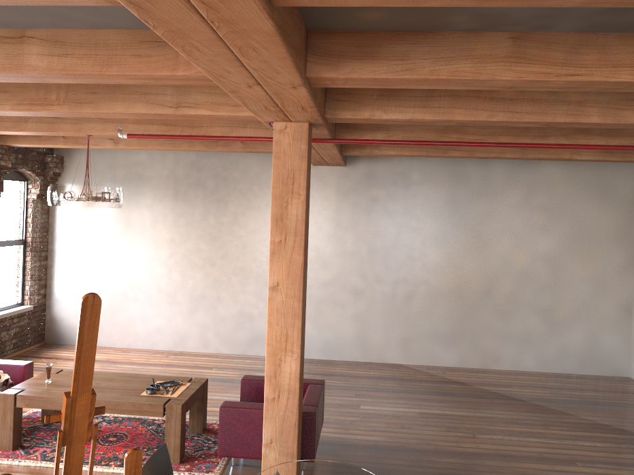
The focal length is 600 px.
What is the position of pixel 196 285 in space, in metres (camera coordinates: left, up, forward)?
(1.95, -0.77, 9.83)

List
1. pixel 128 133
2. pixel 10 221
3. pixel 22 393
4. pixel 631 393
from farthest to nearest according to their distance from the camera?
pixel 10 221
pixel 631 393
pixel 128 133
pixel 22 393

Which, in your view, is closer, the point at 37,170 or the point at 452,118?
the point at 452,118

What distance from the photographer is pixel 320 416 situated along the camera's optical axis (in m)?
5.82

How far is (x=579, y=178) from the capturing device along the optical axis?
30.3 ft

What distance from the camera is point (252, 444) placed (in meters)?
5.38

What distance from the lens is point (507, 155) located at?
761 cm

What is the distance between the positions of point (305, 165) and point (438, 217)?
497 centimetres

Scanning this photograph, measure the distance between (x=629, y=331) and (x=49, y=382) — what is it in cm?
807

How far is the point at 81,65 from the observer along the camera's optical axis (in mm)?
3529

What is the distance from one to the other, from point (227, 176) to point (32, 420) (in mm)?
4628

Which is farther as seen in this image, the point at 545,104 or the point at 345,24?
the point at 545,104

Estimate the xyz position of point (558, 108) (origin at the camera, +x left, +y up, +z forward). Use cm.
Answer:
(-190, 102, 471)

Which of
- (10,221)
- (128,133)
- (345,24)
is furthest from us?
(10,221)

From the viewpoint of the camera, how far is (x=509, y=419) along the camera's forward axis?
7155 millimetres

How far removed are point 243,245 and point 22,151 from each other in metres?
3.65

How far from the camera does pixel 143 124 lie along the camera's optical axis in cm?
651

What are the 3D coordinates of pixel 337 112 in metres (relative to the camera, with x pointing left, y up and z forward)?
(-0.17, 1.02, 4.86)

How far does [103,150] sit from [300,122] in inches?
238

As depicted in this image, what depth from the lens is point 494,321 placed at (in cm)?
943

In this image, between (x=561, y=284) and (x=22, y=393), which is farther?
(x=561, y=284)

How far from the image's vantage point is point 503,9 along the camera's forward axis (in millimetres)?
2954

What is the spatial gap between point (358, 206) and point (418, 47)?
6.22 metres
